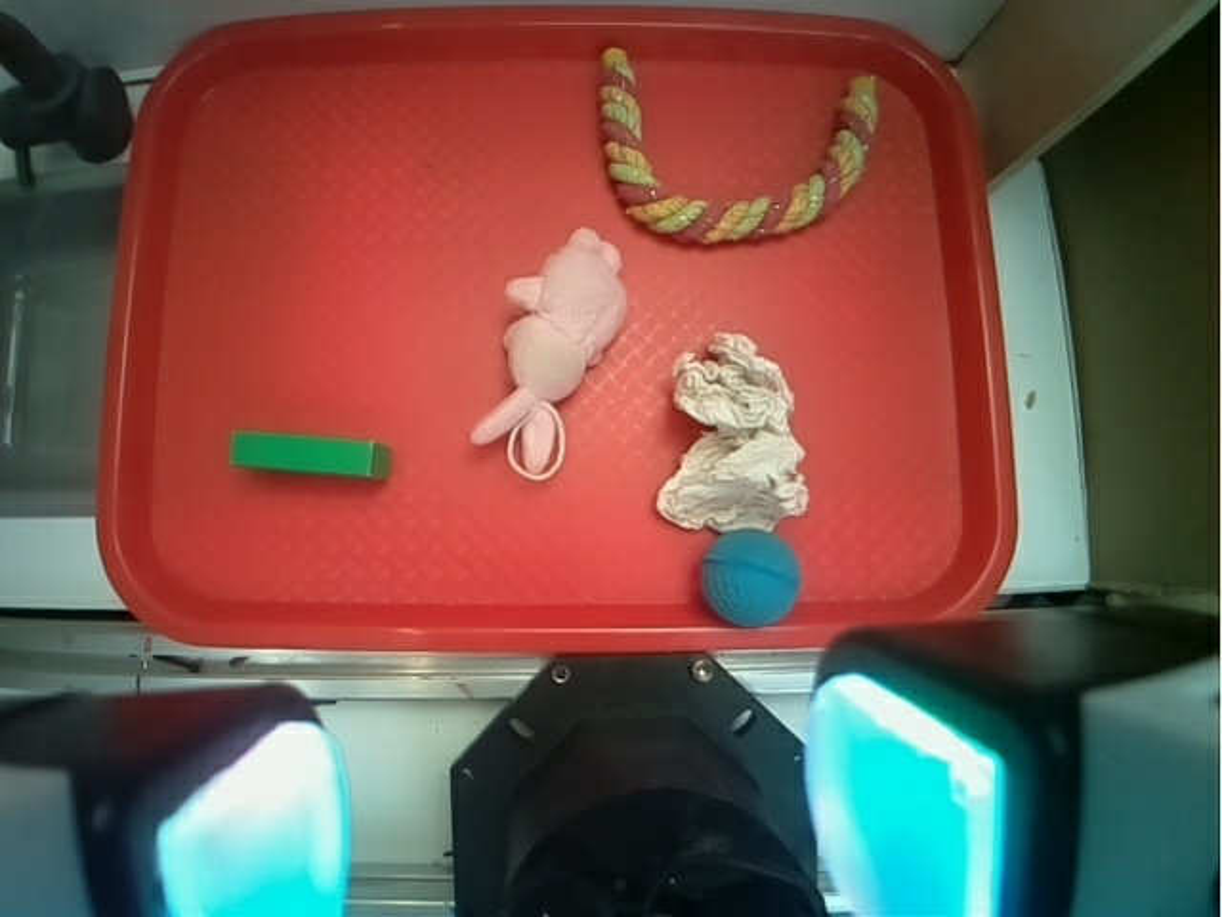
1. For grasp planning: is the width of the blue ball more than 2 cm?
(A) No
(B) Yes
(B)
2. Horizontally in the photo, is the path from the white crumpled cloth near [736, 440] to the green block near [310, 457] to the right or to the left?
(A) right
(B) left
(B)
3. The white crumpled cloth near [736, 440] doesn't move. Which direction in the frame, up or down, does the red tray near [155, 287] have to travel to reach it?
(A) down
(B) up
(A)
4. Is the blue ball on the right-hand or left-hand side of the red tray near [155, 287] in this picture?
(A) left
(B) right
(B)
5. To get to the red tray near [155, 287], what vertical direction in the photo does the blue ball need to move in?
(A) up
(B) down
(A)
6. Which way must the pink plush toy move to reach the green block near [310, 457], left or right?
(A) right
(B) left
(B)
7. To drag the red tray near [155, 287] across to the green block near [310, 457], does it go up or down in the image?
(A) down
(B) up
(A)
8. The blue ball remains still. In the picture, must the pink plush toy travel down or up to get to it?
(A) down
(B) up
(A)
